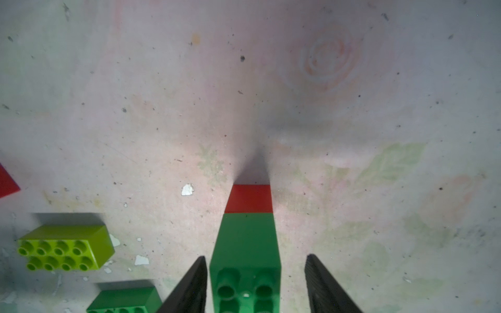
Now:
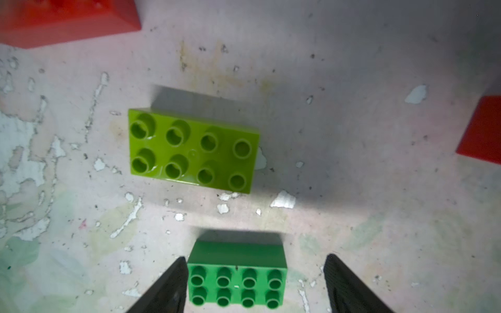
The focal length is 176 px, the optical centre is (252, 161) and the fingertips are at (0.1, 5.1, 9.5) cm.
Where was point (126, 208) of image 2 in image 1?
[53, 278]
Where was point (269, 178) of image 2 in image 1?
[125, 249]
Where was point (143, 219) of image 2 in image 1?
[66, 282]
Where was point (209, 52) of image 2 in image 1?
[59, 193]
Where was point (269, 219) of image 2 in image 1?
[138, 272]
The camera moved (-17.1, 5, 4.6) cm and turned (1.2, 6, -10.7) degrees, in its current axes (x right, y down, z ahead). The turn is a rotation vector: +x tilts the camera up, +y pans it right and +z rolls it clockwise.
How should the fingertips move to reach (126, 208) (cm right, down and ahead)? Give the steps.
Same point in image 1: (53, 278)
Lens distortion: small
Without the rotation = (53, 278) rotated by (-1.2, -6, 10.7) degrees = (-21, 254)
Parallax in x = -21 - 126 = -147 px
Pixels from centre = -21 - 252 = -273 px
Depth = (focal length * move right - pixels from centre * move ahead) / parallax = (176 * (-17.1) - (-273) * 4.6) / (-147) = (-3009.6 - (-1255.8)) / (-147) = -1753.8 / (-147) = 11.9 cm
Right of the camera ~ -8.6 cm
Down from the camera ~ 3.0 cm
From the fingertips = (right, down, depth) - fingertips = (-8.6, 3.0, 11.9) - (0.1, 5.1, 9.5) = (-8.7, -2.1, 2.4) cm
Would the fingertips close on that exact spot? no
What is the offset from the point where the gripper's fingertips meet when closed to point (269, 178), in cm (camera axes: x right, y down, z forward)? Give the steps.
Same point in image 1: (125, 249)
Lens distortion: small
Without the rotation = (125, 249) rotated by (-1.2, -6, 10.7) degrees = (76, 232)
Parallax in x = 76 - 269 = -193 px
Pixels from centre = 76 - 252 = -176 px
Depth = (focal length * move right - pixels from centre * move ahead) / parallax = (176 * (-17.1) - (-176) * 4.6) / (-193) = (-3009.6 - (-809.6)) / (-193) = -2200 / (-193) = 11.4 cm
Right of the camera = (x - centre x) * depth / focal length = (269 - 252) * 11.4 / 176 = 1.1 cm
Down from the camera = (y - centre y) * depth / focal length = (178 - 161) * 11.4 / 176 = 1.1 cm
From the fingertips = (right, down, depth) - fingertips = (1.1, 1.1, 11.4) - (0.1, 5.1, 9.5) = (1.0, -4.0, 1.9) cm
Would the fingertips close on that exact spot? no
